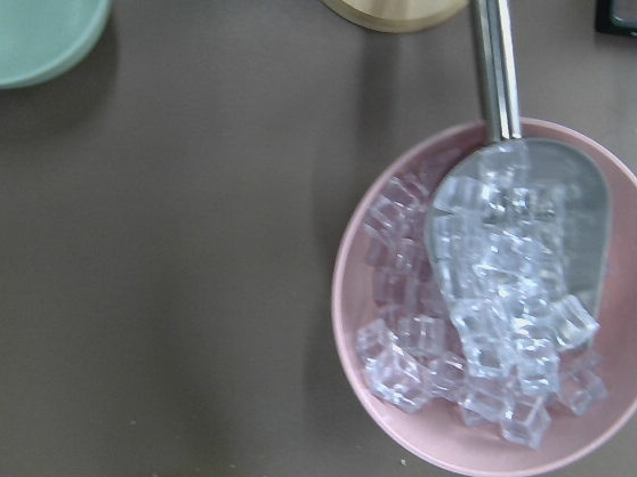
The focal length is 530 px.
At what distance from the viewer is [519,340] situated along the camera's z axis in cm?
30.2

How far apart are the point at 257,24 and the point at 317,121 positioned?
0.259 ft

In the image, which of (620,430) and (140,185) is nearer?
(140,185)

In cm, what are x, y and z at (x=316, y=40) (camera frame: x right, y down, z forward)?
(-0.1, -14.0, 37.0)

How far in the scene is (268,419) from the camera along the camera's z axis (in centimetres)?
37.0

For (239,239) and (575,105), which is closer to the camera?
(239,239)

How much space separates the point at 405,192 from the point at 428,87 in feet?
0.359

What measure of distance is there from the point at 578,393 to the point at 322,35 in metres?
0.288

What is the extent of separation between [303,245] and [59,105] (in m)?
0.186

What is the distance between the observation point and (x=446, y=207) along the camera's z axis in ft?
0.958

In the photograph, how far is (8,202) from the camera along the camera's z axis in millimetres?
347

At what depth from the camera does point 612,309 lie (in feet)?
1.115

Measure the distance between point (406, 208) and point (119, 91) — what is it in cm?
20.7

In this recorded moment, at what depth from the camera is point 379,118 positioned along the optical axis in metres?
0.376

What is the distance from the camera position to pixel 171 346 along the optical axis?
1.185ft

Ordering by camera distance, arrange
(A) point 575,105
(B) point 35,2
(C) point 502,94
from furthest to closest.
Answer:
(A) point 575,105 > (B) point 35,2 > (C) point 502,94

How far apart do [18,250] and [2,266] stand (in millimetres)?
14

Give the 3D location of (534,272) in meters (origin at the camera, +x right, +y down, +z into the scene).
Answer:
(0.123, 0.019, 0.299)

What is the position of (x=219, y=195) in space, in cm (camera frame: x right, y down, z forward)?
(-6.8, -2.9, 36.4)

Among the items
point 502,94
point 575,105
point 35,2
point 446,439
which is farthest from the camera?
point 575,105

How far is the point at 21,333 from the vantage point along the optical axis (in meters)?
0.349

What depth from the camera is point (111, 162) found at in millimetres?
355

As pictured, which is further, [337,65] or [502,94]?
[337,65]
